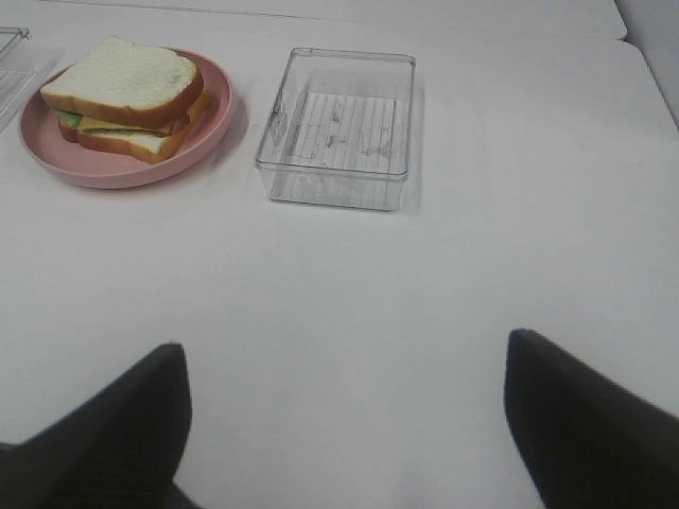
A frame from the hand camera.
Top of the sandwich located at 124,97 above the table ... 5.6 centimetres
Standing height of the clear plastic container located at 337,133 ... 4.4 centimetres
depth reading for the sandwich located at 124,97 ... 49.6 centimetres
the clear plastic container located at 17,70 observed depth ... 62.1 centimetres
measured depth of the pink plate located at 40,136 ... 52.1 centimetres
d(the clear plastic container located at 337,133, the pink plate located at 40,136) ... 29.0 centimetres
